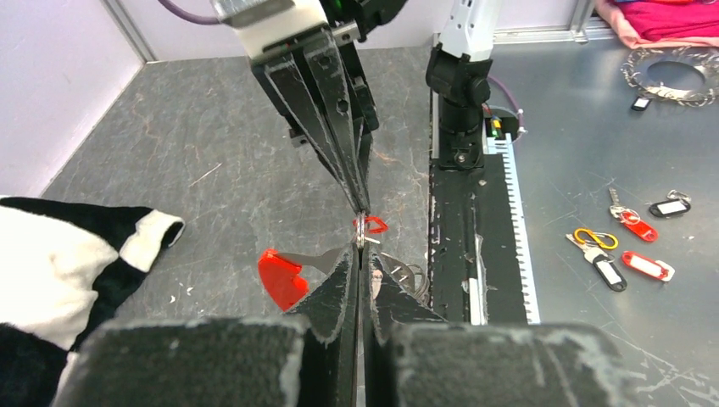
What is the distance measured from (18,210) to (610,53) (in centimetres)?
97.7

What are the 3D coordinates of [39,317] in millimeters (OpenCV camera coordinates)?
(-354, 123, 394)

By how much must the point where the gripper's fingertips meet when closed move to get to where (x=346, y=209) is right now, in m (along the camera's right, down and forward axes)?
(-0.027, -0.012, 0.414)

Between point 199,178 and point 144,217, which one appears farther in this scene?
point 199,178

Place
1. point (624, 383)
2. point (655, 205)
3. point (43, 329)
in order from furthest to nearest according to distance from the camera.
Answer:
point (655, 205)
point (43, 329)
point (624, 383)

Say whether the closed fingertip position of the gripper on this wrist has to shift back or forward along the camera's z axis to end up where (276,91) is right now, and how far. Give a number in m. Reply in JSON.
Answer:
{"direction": "forward", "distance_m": 0.099}

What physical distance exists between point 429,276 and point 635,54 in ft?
1.979

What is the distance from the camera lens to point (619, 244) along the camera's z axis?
471mm

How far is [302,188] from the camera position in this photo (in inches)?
23.56

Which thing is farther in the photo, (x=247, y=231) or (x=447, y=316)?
(x=247, y=231)

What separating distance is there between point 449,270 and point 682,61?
0.602 meters

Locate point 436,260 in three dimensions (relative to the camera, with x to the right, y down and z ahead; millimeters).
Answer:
(95, 75, 493)

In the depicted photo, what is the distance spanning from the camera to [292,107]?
0.823 feet

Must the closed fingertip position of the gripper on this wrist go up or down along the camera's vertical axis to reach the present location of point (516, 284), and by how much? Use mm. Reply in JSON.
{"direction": "down", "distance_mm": 81}

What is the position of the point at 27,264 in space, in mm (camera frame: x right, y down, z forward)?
(-378, 67, 407)

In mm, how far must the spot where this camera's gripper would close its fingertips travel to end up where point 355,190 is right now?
120

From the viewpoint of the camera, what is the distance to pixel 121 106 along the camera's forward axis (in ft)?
2.650

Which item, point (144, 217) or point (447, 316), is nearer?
point (447, 316)

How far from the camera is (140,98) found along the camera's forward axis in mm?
817

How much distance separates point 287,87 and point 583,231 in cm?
43.6

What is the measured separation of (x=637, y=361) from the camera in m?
0.391

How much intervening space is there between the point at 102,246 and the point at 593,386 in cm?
58.1

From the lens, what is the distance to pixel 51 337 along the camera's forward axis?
1.335 ft

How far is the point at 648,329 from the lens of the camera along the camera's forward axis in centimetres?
40.8

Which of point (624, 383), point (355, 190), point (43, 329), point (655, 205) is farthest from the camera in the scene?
point (655, 205)

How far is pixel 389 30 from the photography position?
2.662ft

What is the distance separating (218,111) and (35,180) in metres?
0.357
